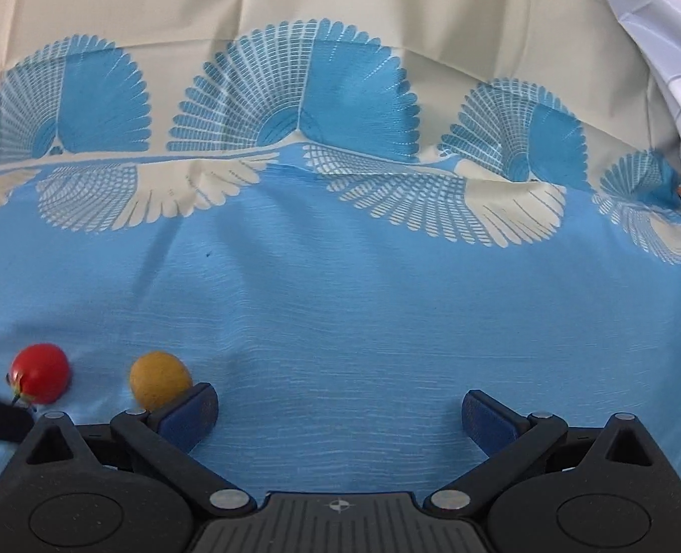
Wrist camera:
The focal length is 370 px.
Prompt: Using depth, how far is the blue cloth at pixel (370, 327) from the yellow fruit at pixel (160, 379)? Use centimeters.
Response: 10.2cm

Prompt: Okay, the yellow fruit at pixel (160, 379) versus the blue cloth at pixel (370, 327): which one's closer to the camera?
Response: Closer: the yellow fruit

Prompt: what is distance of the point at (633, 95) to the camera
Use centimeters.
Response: Estimated at 39.6cm.

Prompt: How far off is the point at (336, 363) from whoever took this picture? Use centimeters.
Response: The depth is 16.5cm.

